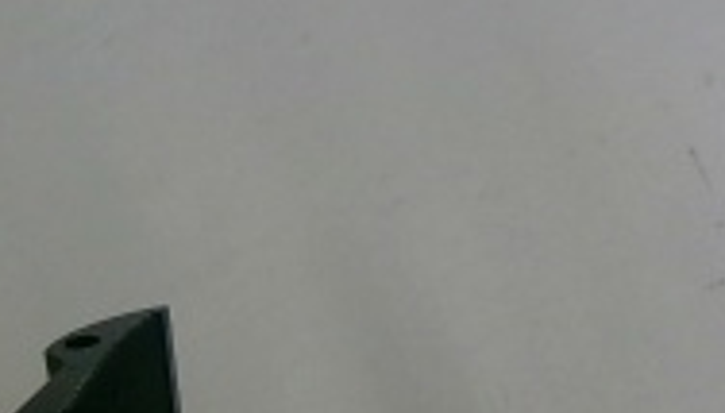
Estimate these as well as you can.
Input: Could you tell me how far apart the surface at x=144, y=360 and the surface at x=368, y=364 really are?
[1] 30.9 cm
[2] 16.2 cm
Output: 2
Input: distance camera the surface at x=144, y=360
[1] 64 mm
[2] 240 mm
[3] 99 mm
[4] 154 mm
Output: 3
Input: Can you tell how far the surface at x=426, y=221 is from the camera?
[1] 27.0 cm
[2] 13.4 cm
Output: 1
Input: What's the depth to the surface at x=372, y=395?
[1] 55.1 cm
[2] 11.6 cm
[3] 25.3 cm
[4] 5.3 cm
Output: 3
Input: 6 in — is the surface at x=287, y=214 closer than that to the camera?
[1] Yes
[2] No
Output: 2
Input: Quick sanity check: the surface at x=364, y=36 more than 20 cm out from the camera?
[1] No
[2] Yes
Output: 2
